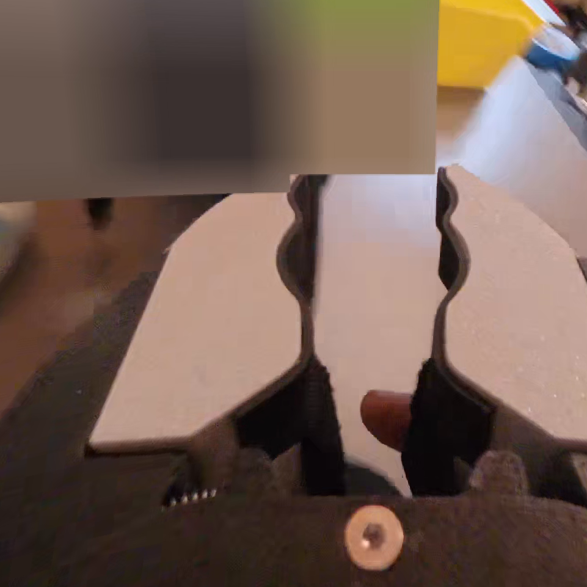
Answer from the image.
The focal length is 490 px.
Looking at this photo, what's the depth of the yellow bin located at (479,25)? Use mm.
447 millimeters from the camera.
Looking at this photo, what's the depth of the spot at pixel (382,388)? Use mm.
301 millimeters from the camera.
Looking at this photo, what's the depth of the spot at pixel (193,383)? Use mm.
77 millimeters from the camera.
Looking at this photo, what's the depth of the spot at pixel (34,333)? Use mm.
271 millimeters from the camera.
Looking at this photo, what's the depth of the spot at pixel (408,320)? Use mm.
333 millimeters from the camera.
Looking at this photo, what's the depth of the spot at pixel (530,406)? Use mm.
67 millimeters from the camera.
